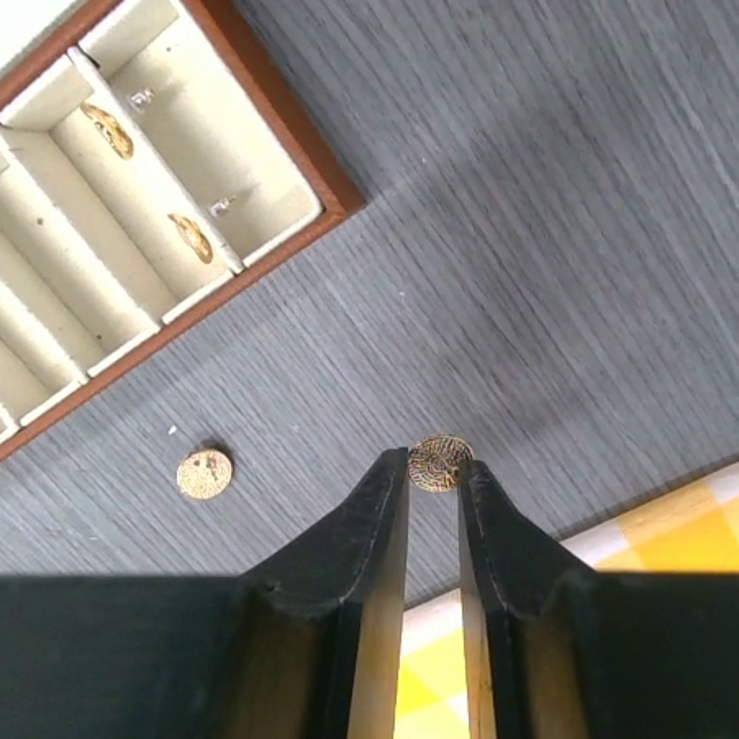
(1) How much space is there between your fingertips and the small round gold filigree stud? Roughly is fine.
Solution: I estimate 1 cm.
